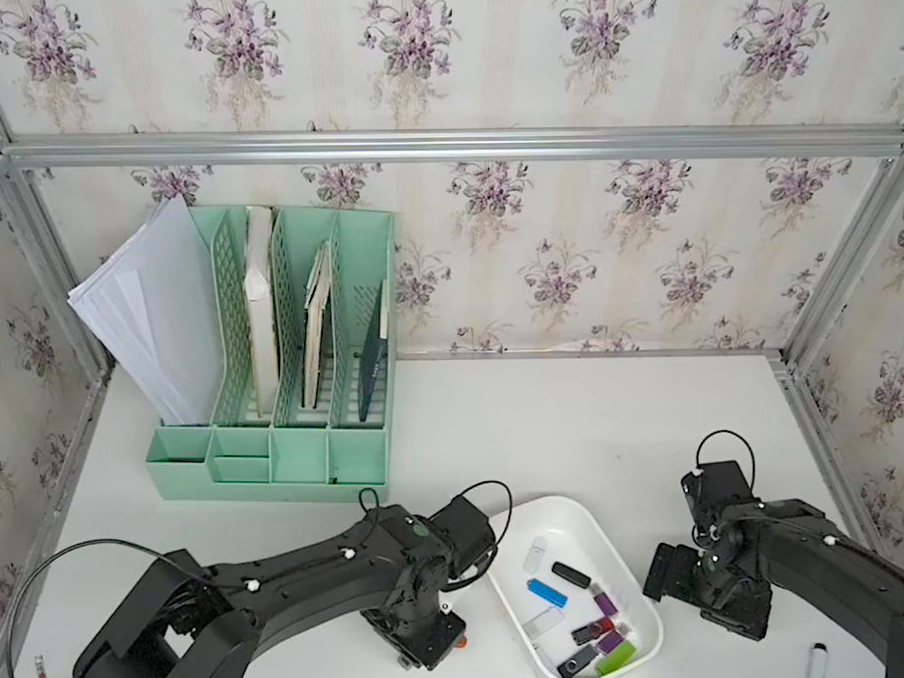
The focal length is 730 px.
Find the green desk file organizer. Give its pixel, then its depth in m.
(306, 294), 1.008 m
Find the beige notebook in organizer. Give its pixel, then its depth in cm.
(316, 341), 104.3 cm
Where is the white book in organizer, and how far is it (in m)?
(258, 284), 0.941 m
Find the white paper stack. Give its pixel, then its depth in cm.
(152, 302), 96.5 cm
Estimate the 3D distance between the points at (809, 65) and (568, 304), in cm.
45.9
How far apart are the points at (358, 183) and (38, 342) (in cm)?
53.2
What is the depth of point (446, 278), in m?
1.171
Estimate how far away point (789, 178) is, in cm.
104.2
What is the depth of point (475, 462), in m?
1.094
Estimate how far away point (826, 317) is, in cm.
119.5
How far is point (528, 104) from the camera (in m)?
0.958
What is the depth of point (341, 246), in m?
1.077
